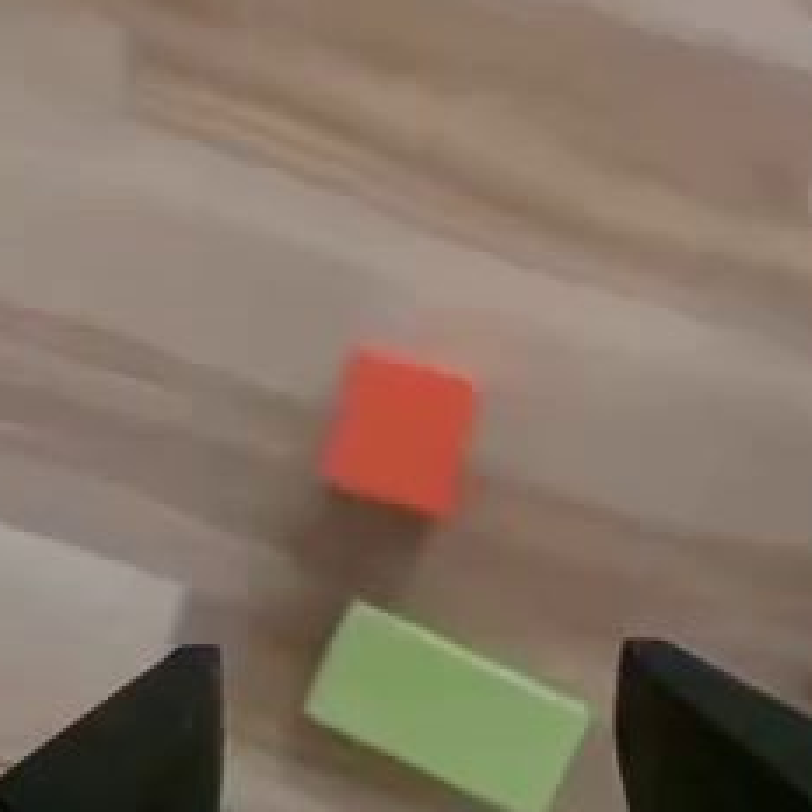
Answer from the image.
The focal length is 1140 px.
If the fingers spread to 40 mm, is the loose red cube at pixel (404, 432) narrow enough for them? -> yes
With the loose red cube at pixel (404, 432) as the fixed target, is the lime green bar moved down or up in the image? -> up
